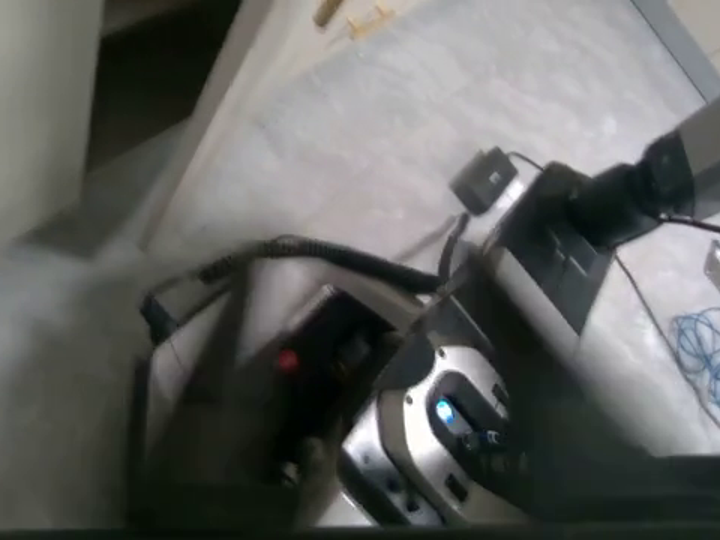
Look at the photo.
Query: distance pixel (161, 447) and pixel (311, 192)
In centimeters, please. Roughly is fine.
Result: 58 centimeters
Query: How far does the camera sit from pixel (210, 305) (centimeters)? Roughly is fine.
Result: 54 centimeters
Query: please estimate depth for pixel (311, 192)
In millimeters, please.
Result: 939 millimeters
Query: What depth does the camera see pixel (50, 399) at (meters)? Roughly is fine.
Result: 0.60 meters
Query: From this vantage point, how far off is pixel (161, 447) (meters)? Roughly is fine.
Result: 0.47 meters
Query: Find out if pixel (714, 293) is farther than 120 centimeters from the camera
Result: Yes
